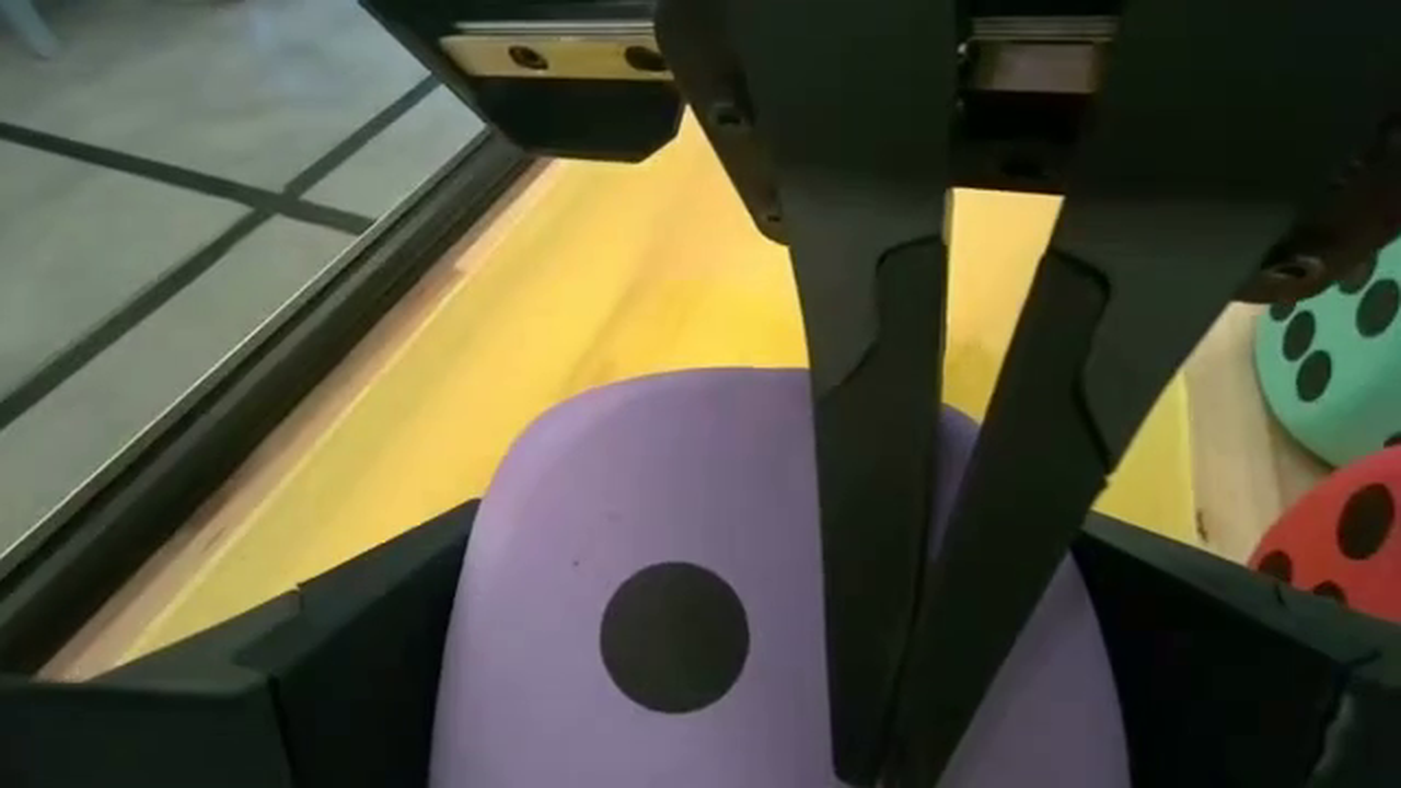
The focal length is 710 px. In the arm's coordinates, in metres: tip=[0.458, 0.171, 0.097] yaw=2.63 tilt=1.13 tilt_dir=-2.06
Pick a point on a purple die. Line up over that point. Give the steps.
Purple die: pixel (638, 550)
Going straight down, the gripper lands at: (770, 524)
Offset right in the image: about -0.016 m
Offset up in the image: about -0.021 m
Image right, in the arm's axes = (cos(yaw), sin(yaw)) = (cos(2.63), sin(2.63)) = (-0.872, 0.490)
Image up, in the arm's axes = (-sin(yaw), cos(yaw)) = (-0.490, -0.872)
Move = offset right * image right + offset up * image up = -0.016 * (-0.872, 0.490) + (-0.021) * (-0.490, -0.872) = (0.024, 0.010) m
New position = tip + move = (0.458, 0.171) + (0.024, 0.010) = (0.482, 0.181) m
Length of the move = sqrt(0.024^2 + 0.010^2) = 0.026 m
Lined up to begin with (within 0.02 m)? 0.026 >= 0.02, so no
